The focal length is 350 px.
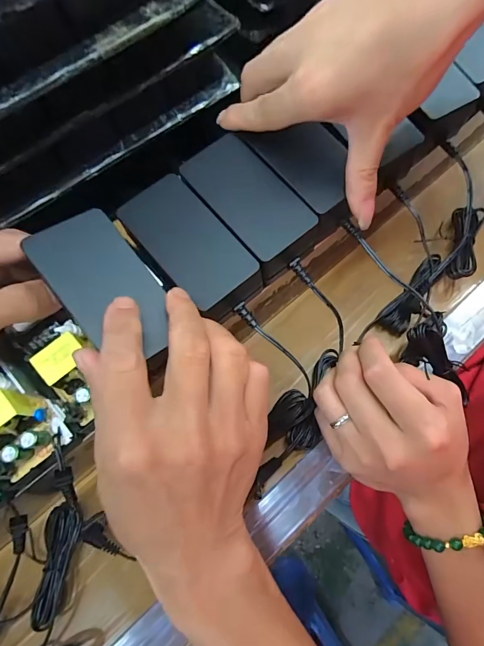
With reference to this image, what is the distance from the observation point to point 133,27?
0.26m

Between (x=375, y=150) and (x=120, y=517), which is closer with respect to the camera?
(x=120, y=517)

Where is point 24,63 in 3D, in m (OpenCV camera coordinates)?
(-0.132, -0.157, 0.256)

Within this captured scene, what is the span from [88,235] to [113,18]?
149 millimetres

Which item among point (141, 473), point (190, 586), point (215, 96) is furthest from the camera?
point (215, 96)

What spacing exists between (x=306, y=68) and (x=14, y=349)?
232mm

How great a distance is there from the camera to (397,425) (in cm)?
19.1

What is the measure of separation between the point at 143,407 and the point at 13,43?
9.47 inches

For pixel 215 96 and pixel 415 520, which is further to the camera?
pixel 215 96

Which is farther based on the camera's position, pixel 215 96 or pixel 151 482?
pixel 215 96

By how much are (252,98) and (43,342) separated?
0.20 meters

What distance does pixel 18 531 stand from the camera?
0.21 m

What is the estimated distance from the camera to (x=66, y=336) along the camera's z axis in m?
0.23

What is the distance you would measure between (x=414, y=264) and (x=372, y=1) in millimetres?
191

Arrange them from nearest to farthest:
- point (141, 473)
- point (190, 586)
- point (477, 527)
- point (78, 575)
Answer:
1. point (141, 473)
2. point (190, 586)
3. point (477, 527)
4. point (78, 575)

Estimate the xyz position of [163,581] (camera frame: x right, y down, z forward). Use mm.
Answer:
(-37, 129, 165)

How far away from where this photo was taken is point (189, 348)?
17.3 centimetres

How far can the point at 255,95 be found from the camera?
242 millimetres

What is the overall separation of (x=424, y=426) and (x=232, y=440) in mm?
106

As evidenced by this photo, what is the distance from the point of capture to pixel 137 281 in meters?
0.22

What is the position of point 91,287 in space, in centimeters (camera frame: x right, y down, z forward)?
(-8.3, -1.7, 21.4)

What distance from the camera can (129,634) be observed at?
0.22m

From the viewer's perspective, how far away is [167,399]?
16.1 centimetres
